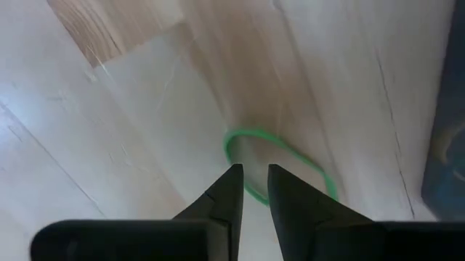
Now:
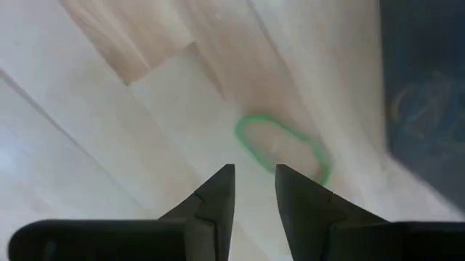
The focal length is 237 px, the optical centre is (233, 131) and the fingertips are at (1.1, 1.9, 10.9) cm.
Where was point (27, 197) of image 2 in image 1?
out of view
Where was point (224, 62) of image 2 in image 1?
[222, 54]
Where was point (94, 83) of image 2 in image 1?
[51, 59]
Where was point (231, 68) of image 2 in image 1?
[230, 62]
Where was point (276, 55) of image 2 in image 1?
[293, 54]
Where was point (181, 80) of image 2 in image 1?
[163, 68]
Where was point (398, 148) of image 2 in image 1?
[436, 197]
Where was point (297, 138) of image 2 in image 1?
[306, 163]
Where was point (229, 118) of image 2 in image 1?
[219, 125]
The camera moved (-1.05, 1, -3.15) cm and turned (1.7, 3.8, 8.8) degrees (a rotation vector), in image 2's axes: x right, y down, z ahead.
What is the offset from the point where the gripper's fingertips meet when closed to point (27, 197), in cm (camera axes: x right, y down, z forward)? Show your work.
Same point in image 1: out of view, so can't triangulate
Depth ≈ 13.8 cm
Right of the camera = (x - centre x) · depth / focal length = (27 - 233) · 13.8 / 237 = -12.0 cm
Down from the camera = (y - centre y) · depth / focal length = (197 - 131) · 13.8 / 237 = 3.8 cm
Offset = (right, down, depth) - fingertips = (-12.0, 3.8, 13.8) - (1.1, 1.9, 10.9) = (-13.1, 1.9, 2.9) cm
Would the fingertips close on that exact spot? no
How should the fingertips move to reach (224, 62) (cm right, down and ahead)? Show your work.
Same point in image 1: (222, 54)
Lens distortion: small
With the camera's turn undone = (222, 54) rotated by (-1.7, -3.8, -8.8) degrees = (195, 65)
Parallax in x = 195 - 224 = -29 px
Pixels from centre = 195 - 233 = -38 px
Depth = (focal length · move right - pixels from centre · move ahead) / parallax = (237 · (-1.05) - (-38) · (-3.15)) / (-29) = (-248.85 - 119.7) / (-29) = -368.55 / (-29) = 12.7 cm
Right of the camera = (x - centre x) · depth / focal length = (224 - 233) · 12.7 / 237 = -0.5 cm
Down from the camera = (y - centre y) · depth / focal length = (62 - 131) · 12.7 / 237 = -3.7 cm
Offset = (right, down, depth) - fingertips = (-0.5, -3.7, 12.7) - (1.1, 1.9, 10.9) = (-1.6, -5.6, 1.8) cm
Would the fingertips close on that exact spot? no
